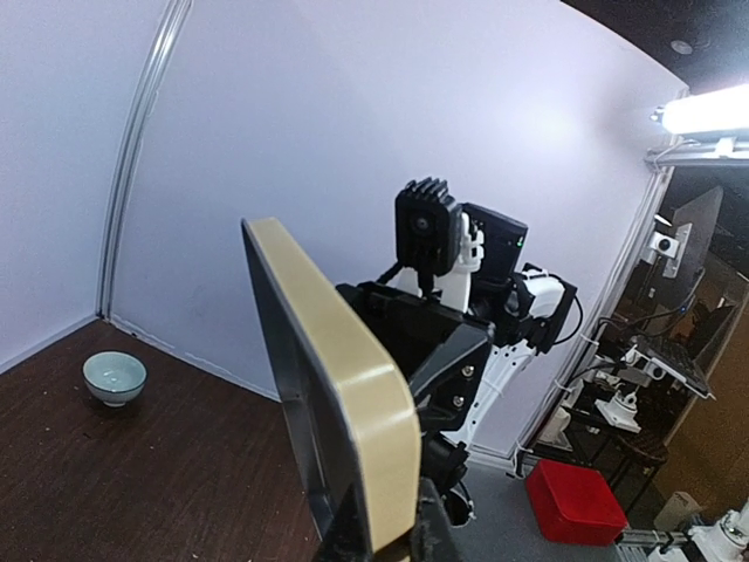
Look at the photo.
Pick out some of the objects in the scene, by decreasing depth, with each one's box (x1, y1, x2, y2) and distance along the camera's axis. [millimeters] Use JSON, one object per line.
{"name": "stool", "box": [591, 427, 668, 514], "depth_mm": 1390}
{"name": "red box", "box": [525, 459, 627, 546], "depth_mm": 616}
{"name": "light green bowl", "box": [83, 351, 146, 407], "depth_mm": 558}

